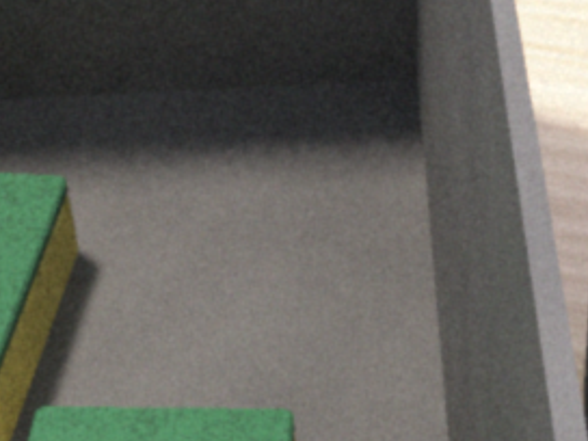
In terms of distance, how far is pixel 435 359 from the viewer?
538 mm

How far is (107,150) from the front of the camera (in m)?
0.627

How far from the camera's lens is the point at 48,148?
2.066ft

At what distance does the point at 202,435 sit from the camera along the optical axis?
1.528 ft

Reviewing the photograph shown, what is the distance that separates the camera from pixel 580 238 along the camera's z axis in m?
0.581

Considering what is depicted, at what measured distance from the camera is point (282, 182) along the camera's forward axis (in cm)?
60.7

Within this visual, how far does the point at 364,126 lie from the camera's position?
24.75 inches
